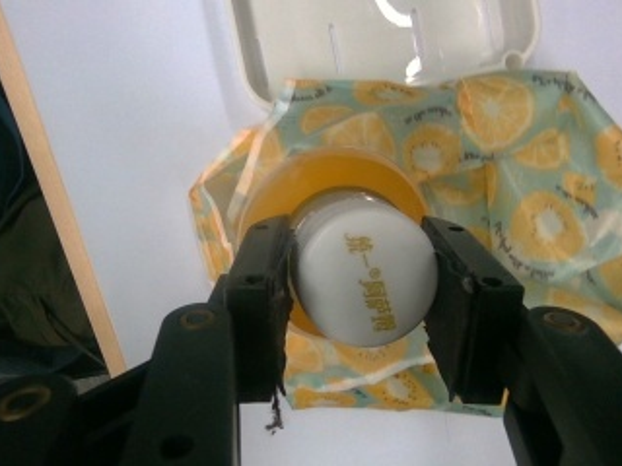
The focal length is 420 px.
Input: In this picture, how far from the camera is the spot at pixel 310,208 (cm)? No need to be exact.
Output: 11
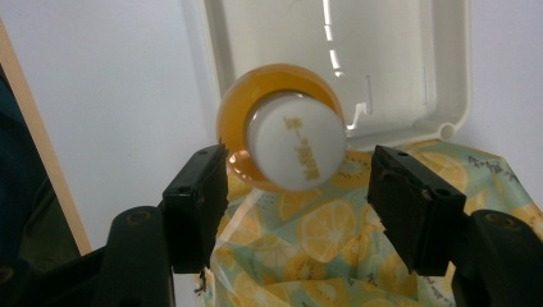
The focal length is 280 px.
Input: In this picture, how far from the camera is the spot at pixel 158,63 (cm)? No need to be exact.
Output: 23
